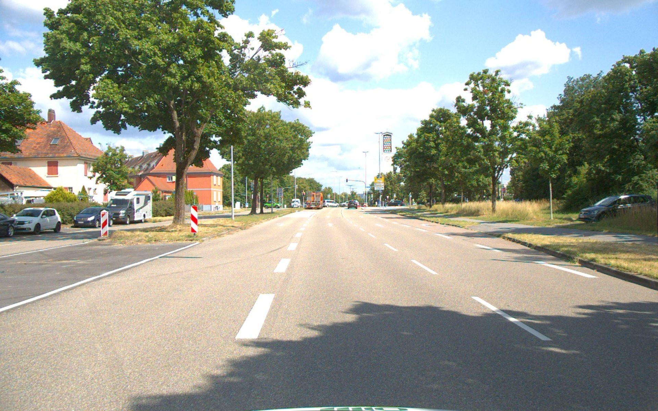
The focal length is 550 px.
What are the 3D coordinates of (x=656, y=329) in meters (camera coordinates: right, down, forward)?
(4.01, 1.52, 6.90)

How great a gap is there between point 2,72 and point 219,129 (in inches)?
539

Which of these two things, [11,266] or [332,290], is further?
[11,266]

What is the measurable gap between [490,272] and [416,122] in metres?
61.6

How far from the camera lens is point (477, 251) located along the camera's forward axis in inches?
687

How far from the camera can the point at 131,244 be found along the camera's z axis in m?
20.6

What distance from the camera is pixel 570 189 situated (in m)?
58.0

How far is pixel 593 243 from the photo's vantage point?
17755mm

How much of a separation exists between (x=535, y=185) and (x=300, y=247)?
6548 cm

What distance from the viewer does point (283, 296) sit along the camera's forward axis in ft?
29.0

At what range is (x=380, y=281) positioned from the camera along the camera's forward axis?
10799 millimetres

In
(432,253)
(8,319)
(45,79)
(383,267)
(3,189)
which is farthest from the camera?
(3,189)

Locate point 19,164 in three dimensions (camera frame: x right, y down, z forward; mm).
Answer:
(-33735, -3794, 59202)

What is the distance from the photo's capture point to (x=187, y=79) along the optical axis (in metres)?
23.3

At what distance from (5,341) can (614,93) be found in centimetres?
5366

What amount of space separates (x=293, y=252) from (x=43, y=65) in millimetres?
16165

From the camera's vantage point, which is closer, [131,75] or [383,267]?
[383,267]

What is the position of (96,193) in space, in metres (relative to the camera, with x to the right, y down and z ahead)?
(-26.97, -0.92, 62.64)

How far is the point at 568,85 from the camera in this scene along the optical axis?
234ft

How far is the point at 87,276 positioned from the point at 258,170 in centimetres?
4913

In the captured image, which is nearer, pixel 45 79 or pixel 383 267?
pixel 383 267

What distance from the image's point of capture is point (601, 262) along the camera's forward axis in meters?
13.4

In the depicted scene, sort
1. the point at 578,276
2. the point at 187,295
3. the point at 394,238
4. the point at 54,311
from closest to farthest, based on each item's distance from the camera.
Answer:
the point at 54,311 → the point at 187,295 → the point at 578,276 → the point at 394,238
